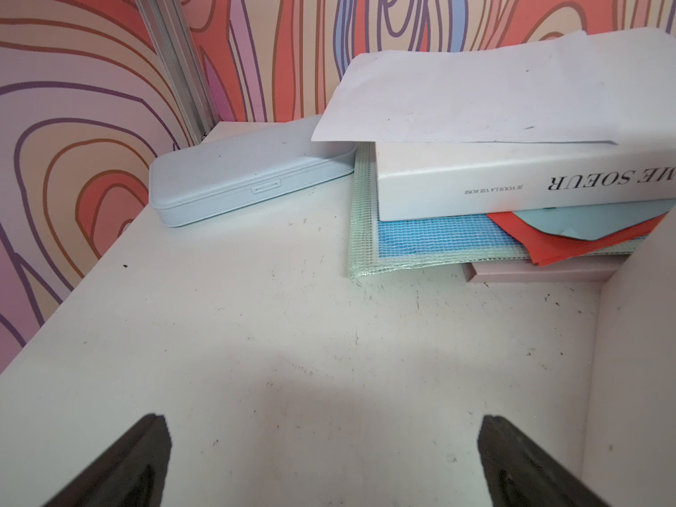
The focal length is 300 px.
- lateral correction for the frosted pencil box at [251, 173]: Left 79 millimetres
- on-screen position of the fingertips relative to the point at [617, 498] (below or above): Above
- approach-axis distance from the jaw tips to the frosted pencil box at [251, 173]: 218 millimetres
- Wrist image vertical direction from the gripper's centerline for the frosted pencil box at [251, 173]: Up
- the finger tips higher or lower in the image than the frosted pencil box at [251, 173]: Lower
